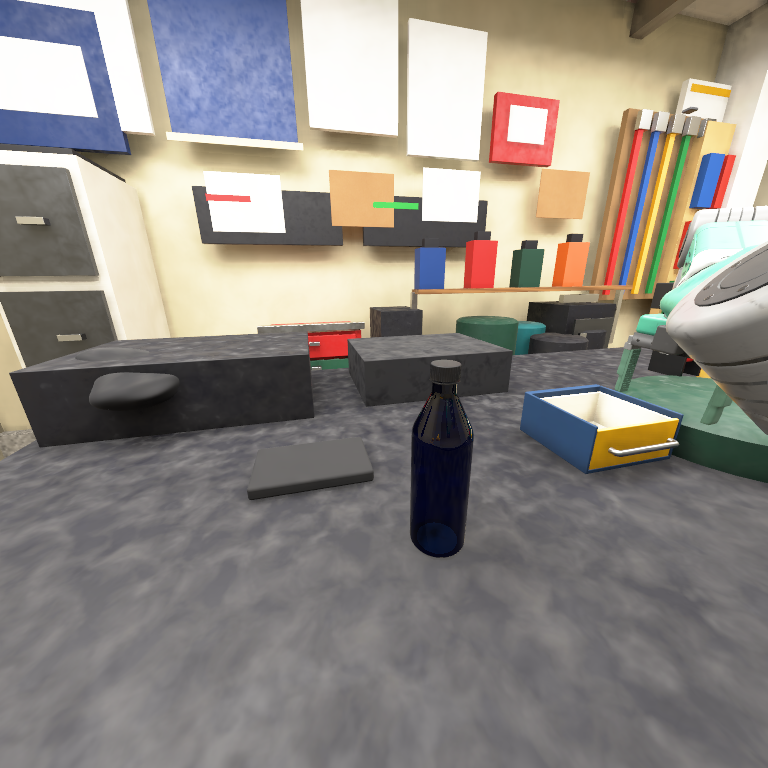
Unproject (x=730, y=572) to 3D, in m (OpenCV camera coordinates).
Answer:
(0.436, 0.237, 0.387)

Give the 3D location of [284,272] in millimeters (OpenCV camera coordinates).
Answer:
(-727, -815, 2250)

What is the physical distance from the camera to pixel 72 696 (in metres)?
0.28

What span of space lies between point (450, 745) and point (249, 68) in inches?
106.86

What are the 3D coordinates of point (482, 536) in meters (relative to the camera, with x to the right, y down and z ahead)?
(0.143, 0.221, 0.447)

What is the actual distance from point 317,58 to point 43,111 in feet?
4.91

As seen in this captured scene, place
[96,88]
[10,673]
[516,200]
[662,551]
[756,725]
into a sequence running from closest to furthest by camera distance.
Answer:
[756,725] < [10,673] < [662,551] < [96,88] < [516,200]

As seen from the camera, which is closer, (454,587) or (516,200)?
(454,587)

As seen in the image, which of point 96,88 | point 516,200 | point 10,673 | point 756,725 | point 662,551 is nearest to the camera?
point 756,725

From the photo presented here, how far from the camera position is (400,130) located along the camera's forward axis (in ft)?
7.06

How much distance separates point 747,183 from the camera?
8.380ft

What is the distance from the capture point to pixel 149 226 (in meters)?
1.98

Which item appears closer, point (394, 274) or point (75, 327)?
point (75, 327)

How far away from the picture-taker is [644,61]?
240.1cm

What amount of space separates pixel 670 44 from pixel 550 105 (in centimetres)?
126.7

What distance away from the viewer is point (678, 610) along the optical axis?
0.34 m

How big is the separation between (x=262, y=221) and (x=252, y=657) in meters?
2.25

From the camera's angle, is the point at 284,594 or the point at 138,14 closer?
the point at 284,594

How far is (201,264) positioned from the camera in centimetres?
211.3

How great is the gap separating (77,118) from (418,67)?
1978mm

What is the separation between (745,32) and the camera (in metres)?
2.38

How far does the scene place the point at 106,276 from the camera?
1566 mm

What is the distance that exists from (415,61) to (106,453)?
8.685 feet
